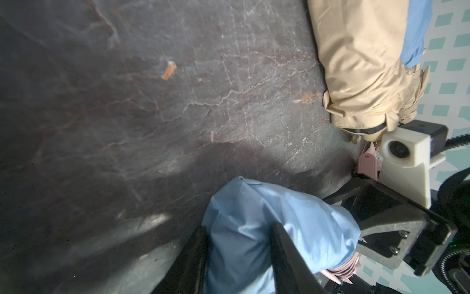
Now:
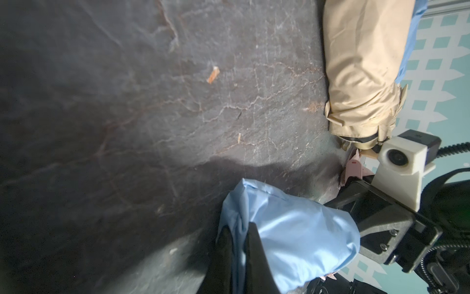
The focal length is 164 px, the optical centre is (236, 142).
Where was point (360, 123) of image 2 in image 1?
[362, 112]
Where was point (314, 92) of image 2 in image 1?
[306, 82]
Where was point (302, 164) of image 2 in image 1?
[300, 160]
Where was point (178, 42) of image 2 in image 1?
[119, 38]
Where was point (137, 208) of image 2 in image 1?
[92, 214]
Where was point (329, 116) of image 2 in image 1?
[328, 107]
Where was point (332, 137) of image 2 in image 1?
[336, 129]
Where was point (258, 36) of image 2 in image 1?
[222, 25]
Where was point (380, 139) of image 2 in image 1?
[390, 129]
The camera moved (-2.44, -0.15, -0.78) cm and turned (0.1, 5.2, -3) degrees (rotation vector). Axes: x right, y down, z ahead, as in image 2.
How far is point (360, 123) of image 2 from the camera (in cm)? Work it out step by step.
Match in image 1: (362, 112)
Lens distortion: small
With the camera's turn undone = (362, 112) rotated by (-0.1, -5.2, 3) degrees = (341, 120)
Shift in x = 341 - 360 = -19 px
Pixels from centre = 341 - 236 = 105 px
Depth = (focal length * move right - pixels from centre * move ahead) / shift = (164 * (-2.44) - 105 * (-0.78)) / (-19) = (-400.16 - (-81.9)) / (-19) = -318.26 / (-19) = 16.8 cm
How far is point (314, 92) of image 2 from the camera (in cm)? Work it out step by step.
Match in image 1: (306, 82)
Lens distortion: small
With the camera's turn undone = (306, 82) rotated by (-0.1, -5.2, 3) degrees = (292, 88)
Shift in x = 292 - 314 = -22 px
Pixels from centre = 292 - 236 = 56 px
Depth = (focal length * move right - pixels from centre * move ahead) / shift = (164 * (-2.44) - 56 * (-0.78)) / (-22) = (-400.16 - (-43.68)) / (-22) = -356.48 / (-22) = 16.2 cm
